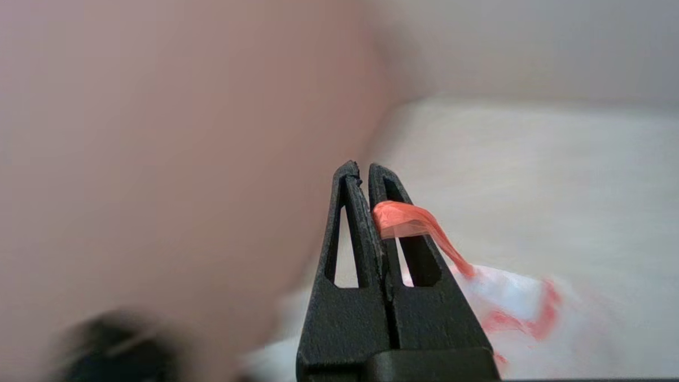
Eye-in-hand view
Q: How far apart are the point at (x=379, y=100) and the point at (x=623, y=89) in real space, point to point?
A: That's roughly 72.5 centimetres.
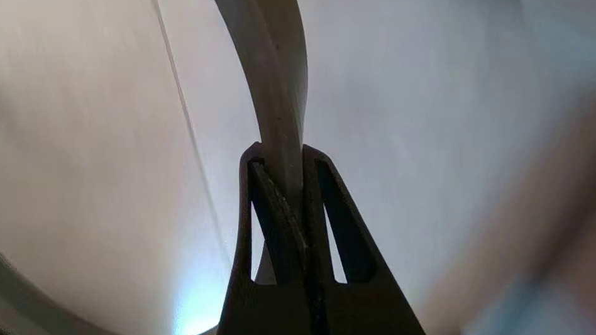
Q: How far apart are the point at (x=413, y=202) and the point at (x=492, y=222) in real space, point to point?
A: That's roughly 18.4 centimetres.
